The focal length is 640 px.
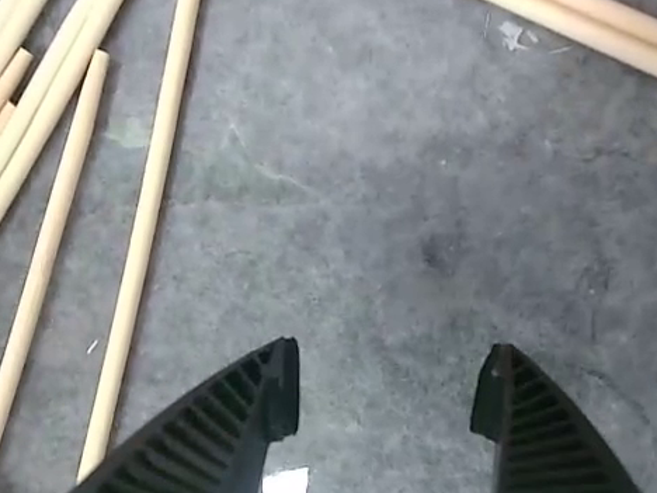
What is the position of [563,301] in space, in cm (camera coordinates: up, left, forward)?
(-1.3, -5.5, 15.0)

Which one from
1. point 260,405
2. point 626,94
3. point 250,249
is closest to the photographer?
point 260,405

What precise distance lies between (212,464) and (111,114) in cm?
11.7

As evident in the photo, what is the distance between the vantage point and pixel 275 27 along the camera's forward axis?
167 millimetres

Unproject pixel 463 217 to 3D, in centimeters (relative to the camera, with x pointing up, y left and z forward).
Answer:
(0.7, -3.3, 15.5)

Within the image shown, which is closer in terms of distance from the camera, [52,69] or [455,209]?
[455,209]

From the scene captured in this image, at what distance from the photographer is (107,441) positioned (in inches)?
6.90

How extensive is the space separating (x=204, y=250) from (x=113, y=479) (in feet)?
0.289

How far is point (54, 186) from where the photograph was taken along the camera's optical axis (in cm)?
18.1

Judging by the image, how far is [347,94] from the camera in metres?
0.163

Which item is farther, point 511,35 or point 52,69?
point 52,69

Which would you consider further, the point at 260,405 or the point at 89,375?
the point at 89,375

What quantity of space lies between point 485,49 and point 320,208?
5.6cm

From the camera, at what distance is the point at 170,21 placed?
0.174 metres

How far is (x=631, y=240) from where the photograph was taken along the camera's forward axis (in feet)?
0.481

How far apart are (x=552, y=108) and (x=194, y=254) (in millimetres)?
97

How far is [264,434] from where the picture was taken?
0.360 ft

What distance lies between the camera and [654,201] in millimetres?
146

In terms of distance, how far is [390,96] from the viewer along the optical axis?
0.525 ft

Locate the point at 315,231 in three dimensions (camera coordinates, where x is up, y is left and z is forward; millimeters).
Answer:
(4, 3, 164)

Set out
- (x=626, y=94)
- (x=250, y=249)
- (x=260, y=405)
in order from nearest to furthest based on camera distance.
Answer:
(x=260, y=405), (x=626, y=94), (x=250, y=249)

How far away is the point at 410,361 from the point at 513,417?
51 mm

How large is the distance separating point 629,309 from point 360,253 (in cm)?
6.4
